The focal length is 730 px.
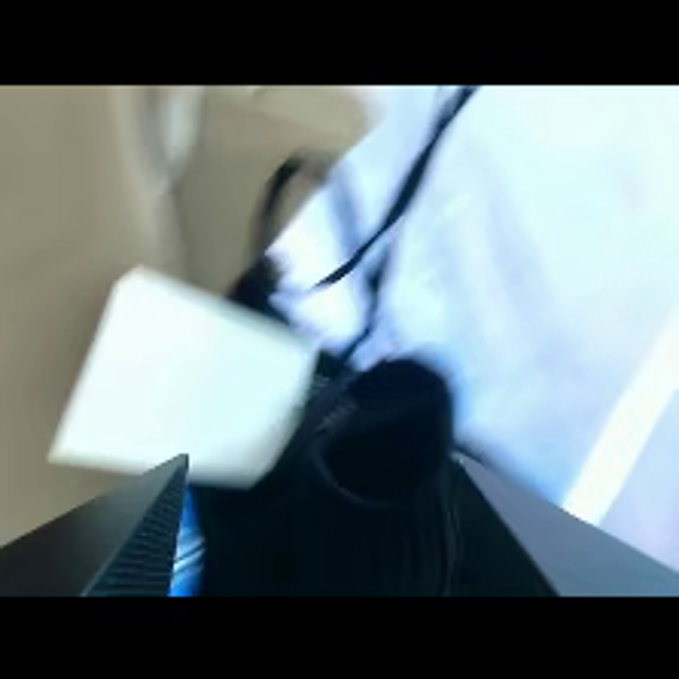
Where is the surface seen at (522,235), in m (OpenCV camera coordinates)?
(0.108, -0.061, 0.437)

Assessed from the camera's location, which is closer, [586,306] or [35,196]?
[35,196]

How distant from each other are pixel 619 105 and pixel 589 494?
254 mm

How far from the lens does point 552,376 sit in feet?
1.46

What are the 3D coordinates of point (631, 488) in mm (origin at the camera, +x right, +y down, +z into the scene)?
(190, 97, 479)

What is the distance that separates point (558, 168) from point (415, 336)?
0.510ft

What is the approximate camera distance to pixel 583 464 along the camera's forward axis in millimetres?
456

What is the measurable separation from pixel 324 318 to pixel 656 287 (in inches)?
10.50

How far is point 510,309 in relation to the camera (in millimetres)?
429

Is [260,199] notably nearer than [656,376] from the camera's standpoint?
Yes

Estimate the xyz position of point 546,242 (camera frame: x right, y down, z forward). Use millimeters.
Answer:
(125, -59, 447)

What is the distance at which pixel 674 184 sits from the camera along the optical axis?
519 millimetres

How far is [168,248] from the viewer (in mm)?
315

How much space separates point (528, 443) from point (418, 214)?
149 mm

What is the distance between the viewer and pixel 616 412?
47.6 centimetres

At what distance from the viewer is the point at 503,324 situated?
1.395 ft

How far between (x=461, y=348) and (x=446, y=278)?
40 millimetres

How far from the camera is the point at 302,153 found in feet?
1.16

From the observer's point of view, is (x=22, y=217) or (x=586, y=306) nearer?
(x=22, y=217)

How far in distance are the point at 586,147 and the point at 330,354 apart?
235 mm

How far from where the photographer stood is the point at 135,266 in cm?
30.5
